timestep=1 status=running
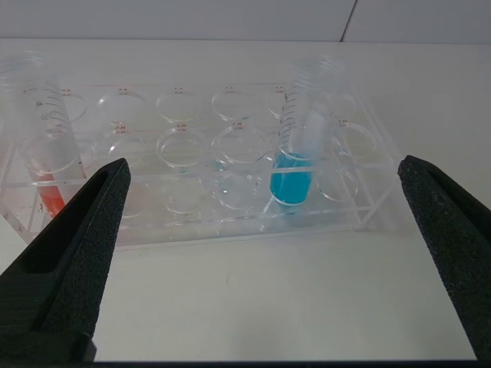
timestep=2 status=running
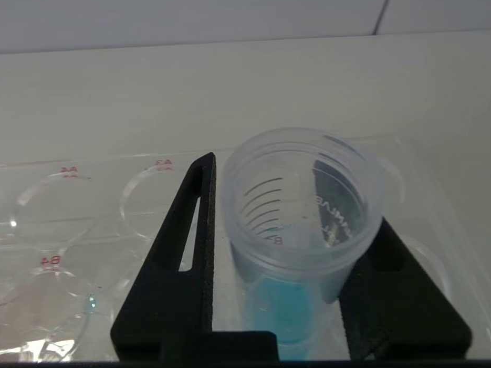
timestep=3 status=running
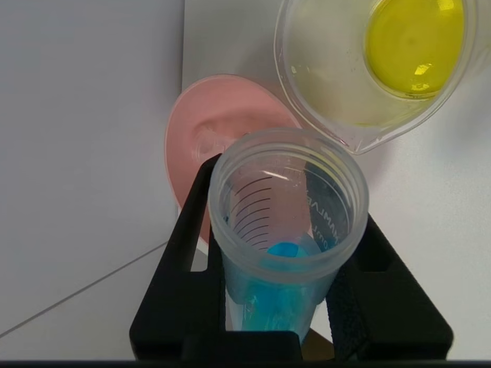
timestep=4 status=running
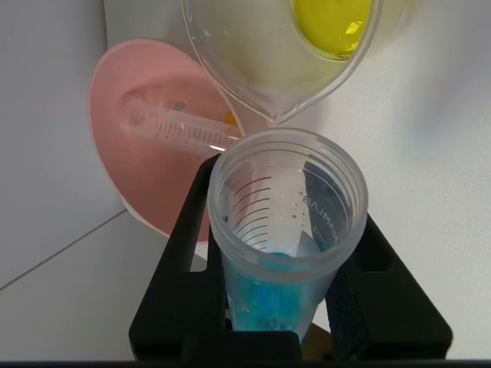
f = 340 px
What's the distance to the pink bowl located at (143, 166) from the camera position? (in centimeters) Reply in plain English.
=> Around 29.6 centimetres.
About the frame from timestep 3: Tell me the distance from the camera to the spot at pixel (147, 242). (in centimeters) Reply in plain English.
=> 41.5 centimetres, roughly.
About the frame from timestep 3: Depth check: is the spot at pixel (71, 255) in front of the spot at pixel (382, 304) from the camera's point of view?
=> No
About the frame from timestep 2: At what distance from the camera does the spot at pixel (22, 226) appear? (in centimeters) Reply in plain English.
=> I'd estimate 18.7 centimetres.
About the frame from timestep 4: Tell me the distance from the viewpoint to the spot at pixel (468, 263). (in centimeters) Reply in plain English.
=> I'd estimate 24.3 centimetres.
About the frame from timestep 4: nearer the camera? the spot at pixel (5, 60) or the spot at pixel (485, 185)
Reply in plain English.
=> Going with the spot at pixel (485, 185).
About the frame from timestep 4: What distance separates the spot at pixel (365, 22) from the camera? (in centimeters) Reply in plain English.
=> Looks like 20.2 centimetres.
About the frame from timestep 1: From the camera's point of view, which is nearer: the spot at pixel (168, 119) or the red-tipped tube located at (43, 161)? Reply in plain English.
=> The nearer one is the red-tipped tube located at (43, 161).
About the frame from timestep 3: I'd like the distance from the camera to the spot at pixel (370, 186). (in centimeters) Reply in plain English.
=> The spot at pixel (370, 186) sits about 27.8 centimetres away.
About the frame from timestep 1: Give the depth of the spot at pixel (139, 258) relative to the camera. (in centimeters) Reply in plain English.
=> Close to 23.8 centimetres.
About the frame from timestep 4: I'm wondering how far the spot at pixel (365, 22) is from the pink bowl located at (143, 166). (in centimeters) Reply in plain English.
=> Close to 20.4 centimetres.
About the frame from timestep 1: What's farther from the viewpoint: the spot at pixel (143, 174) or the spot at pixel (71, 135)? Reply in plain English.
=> That would be the spot at pixel (143, 174).
